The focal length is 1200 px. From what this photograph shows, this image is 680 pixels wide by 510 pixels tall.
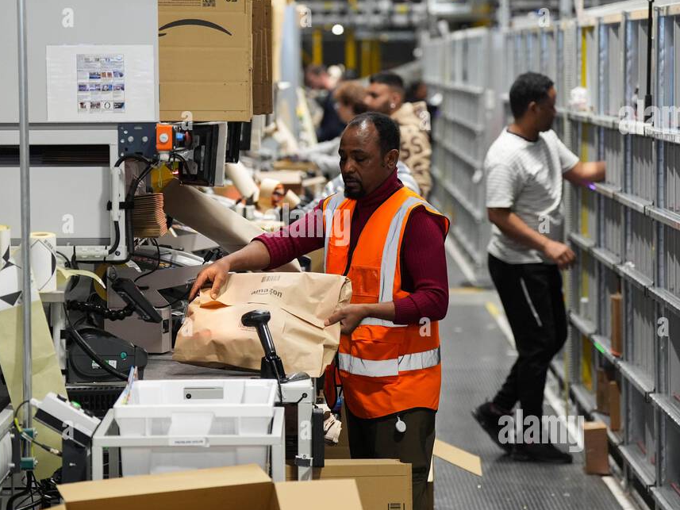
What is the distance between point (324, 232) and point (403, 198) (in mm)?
334

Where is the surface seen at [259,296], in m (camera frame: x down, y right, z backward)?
(0.12, -0.23, -3.38)

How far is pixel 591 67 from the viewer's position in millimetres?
6317

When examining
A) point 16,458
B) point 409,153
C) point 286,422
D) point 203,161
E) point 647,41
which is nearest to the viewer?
point 16,458

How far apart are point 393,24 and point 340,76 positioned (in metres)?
2.64

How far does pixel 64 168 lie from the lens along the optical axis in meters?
3.25

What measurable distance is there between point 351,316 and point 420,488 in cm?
76

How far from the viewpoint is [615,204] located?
6038mm

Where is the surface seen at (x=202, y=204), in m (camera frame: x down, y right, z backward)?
(-0.18, -0.49, -4.27)

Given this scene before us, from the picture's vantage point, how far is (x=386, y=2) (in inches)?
742

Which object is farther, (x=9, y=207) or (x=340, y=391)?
(x=340, y=391)

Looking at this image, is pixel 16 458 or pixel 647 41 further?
pixel 647 41

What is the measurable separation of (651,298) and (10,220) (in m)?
3.01

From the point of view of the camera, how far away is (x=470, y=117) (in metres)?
11.9

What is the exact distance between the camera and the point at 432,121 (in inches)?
625

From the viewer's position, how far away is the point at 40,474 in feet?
9.90

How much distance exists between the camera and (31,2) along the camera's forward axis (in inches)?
126

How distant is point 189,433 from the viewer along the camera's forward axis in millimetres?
2706

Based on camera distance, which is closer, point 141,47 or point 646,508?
point 141,47

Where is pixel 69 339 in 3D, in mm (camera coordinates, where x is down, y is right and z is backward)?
(231, -742, -3277)

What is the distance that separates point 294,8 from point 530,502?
740 centimetres

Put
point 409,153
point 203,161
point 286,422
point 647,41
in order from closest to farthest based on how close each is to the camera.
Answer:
point 286,422
point 203,161
point 647,41
point 409,153

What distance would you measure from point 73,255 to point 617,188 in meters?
3.34
